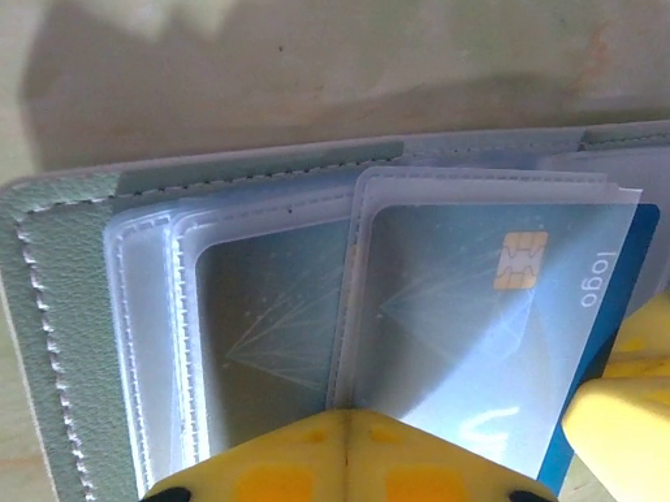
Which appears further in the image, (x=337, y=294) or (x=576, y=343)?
(x=576, y=343)

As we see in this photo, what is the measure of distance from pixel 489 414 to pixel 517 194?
0.05 m

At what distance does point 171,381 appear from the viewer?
73 mm

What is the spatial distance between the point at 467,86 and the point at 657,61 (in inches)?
2.20

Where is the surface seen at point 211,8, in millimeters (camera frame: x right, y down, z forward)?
(-15, -30, 63)

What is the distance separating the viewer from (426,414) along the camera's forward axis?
10.2 centimetres

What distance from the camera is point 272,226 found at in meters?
0.07

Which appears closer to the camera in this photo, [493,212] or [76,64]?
[76,64]

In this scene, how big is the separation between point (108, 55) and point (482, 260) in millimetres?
66

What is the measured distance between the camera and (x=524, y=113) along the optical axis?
9.7cm

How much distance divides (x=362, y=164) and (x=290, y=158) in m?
0.01

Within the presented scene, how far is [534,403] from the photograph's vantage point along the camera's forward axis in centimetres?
11.4

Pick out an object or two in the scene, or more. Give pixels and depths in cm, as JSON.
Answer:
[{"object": "thin blue credit card", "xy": [614, 311], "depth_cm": 10.6}, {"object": "stitched grey-green card holder", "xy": [48, 311], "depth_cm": 6.4}]

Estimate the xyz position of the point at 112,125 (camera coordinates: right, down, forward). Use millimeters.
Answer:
(-27, -15, 62)

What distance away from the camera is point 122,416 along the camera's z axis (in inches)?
2.90

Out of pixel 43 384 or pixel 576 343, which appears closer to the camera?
pixel 43 384

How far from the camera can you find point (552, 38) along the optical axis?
9.2 centimetres

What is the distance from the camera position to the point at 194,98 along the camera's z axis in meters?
0.07
